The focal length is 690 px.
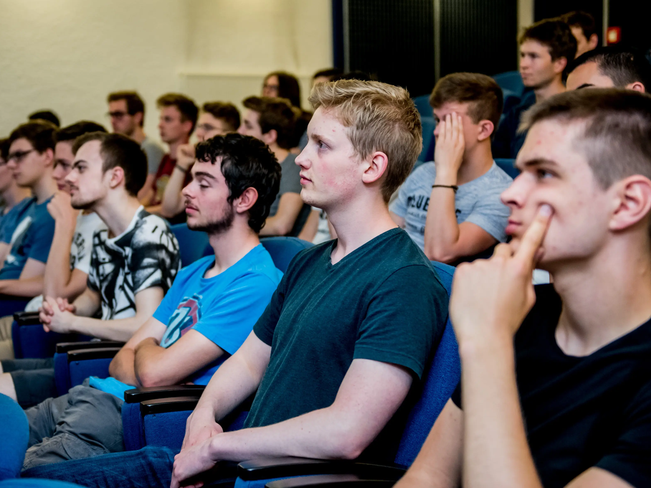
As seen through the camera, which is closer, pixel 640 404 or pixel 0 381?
pixel 640 404

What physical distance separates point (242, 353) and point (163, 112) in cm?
366

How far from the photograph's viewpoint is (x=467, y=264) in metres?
0.98

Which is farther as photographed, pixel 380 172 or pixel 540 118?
pixel 380 172

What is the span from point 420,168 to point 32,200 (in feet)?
7.12

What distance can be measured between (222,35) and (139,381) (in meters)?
5.20

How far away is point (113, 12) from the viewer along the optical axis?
20.1ft

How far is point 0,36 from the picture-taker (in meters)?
5.80

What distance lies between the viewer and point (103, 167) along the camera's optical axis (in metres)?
2.62

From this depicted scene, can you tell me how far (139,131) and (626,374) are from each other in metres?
4.80

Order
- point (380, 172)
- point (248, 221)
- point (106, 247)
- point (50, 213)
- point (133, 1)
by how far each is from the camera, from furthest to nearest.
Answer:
point (133, 1) → point (50, 213) → point (106, 247) → point (248, 221) → point (380, 172)

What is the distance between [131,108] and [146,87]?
123 cm

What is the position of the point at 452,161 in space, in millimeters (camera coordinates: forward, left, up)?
(2470, -452, 295)

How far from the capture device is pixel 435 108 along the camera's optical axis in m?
2.66

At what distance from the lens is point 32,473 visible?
152cm

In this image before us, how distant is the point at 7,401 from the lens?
121 cm

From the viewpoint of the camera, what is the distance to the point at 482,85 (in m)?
2.57

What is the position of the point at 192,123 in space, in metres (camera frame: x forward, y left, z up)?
(4.98, 0.97, 0.87)

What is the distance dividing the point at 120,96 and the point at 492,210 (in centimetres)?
356

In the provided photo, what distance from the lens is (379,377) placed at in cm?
122

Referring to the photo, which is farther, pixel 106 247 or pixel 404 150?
pixel 106 247

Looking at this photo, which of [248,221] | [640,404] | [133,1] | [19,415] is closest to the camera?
[640,404]

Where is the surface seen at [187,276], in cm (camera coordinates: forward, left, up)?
(219, 44, -10)
